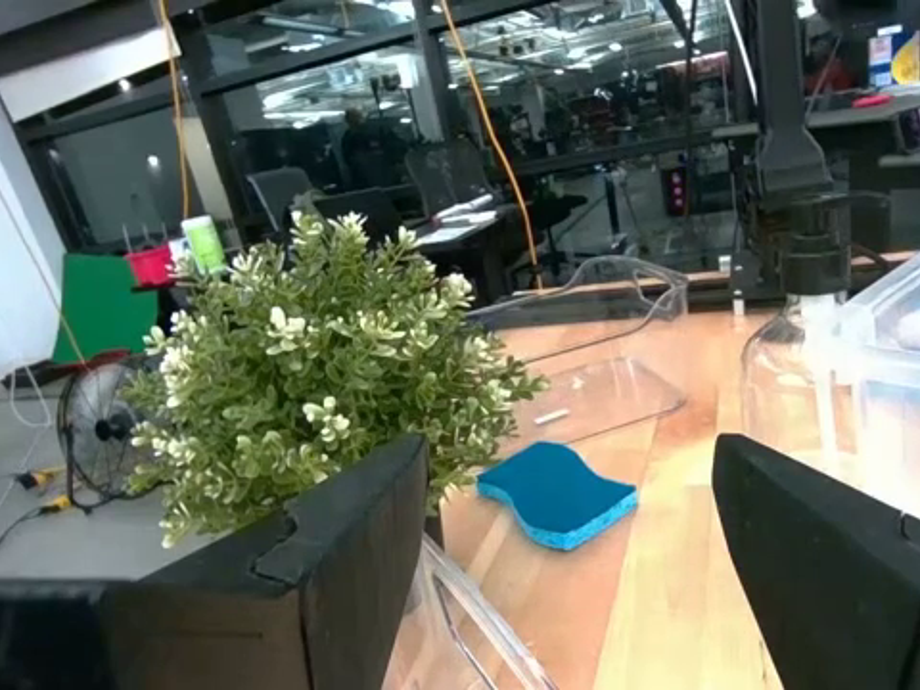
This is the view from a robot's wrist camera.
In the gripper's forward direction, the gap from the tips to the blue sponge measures 0.256 m.
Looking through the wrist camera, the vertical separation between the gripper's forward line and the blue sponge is 0.178 m down.
